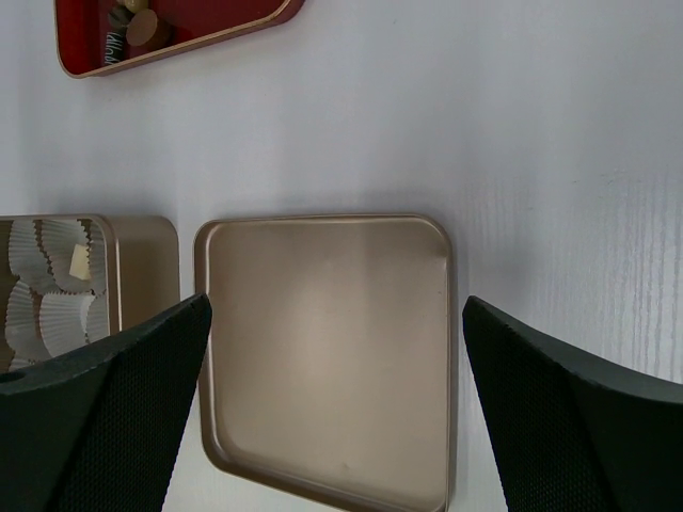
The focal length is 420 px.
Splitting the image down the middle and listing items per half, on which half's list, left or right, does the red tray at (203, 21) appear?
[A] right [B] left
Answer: [B]
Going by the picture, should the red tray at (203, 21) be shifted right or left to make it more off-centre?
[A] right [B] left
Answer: [B]
